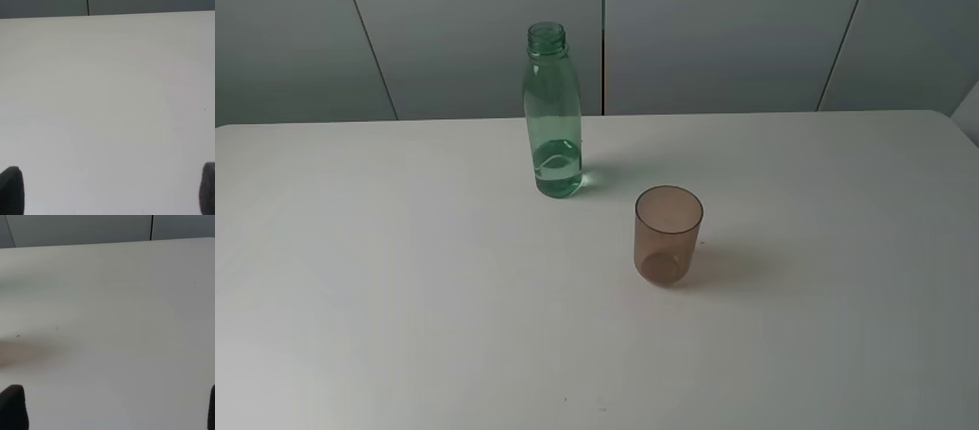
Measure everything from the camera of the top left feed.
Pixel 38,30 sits 0.620 m from the camera.
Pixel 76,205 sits 0.361 m from the camera.
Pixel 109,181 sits 0.381 m from the camera.
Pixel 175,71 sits 0.533 m from the camera.
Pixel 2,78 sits 0.518 m from the camera.
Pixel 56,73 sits 0.529 m from the camera.
